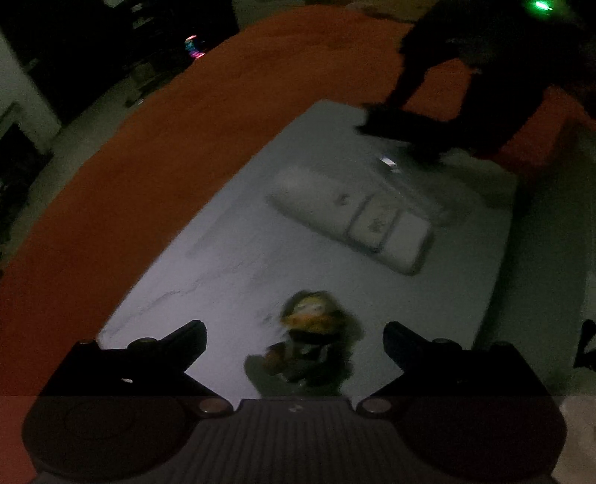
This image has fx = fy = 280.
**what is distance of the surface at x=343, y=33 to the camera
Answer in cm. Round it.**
52 cm

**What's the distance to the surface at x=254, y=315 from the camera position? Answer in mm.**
211 mm

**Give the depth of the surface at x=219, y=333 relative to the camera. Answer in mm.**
209 mm

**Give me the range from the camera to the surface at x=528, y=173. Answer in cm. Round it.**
25 cm

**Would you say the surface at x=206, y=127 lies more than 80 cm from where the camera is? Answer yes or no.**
no

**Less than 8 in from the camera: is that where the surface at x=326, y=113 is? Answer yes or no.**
no

